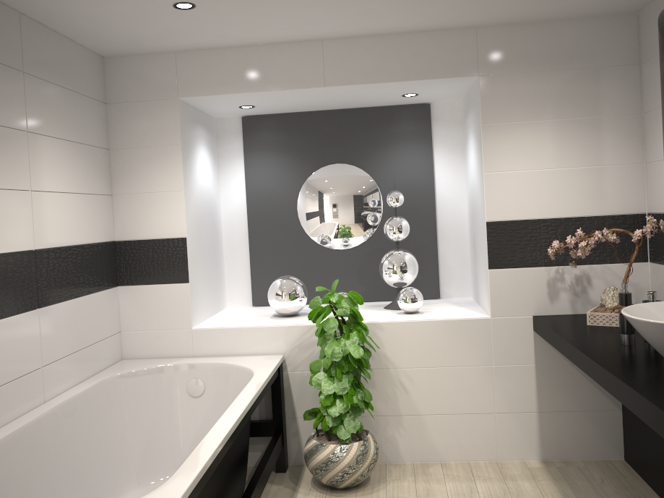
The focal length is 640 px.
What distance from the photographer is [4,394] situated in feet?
9.03

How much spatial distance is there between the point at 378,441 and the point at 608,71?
2.51 metres

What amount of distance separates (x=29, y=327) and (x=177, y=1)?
166 centimetres

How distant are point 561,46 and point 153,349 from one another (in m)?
3.00

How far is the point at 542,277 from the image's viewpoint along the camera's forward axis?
370 centimetres

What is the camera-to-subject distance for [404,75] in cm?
370

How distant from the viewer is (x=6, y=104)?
2.84 meters

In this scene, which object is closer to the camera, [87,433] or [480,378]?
[87,433]

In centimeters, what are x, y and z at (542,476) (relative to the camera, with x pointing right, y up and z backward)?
(115, -124, -356)

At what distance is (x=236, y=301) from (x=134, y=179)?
1.28m

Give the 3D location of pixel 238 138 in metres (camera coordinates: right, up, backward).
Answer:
(-0.68, 0.81, -4.66)

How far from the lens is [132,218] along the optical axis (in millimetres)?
3896

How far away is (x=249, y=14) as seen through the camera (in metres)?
3.20

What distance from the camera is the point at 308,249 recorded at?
4.64m

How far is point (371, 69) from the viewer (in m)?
3.72

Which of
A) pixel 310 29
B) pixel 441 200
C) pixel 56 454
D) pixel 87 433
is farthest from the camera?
pixel 441 200

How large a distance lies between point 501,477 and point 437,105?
2469 millimetres

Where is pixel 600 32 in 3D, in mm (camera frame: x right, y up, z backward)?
(1519, 1225, -3594)

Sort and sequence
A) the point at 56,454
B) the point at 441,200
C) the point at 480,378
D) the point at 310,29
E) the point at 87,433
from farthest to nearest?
the point at 441,200
the point at 480,378
the point at 310,29
the point at 87,433
the point at 56,454

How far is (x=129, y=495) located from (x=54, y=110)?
2.08 metres

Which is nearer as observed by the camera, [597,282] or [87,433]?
[87,433]

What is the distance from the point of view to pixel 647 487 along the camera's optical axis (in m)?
3.36

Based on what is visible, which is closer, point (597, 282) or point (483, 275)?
point (597, 282)
